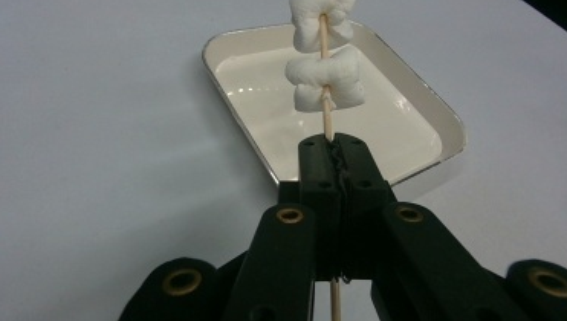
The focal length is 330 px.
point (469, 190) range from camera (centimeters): 22.0
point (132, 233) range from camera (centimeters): 16.1
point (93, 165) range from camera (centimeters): 17.6
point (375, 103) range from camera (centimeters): 24.9
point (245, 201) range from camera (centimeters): 18.2
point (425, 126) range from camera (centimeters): 24.6
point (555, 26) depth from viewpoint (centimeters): 42.1
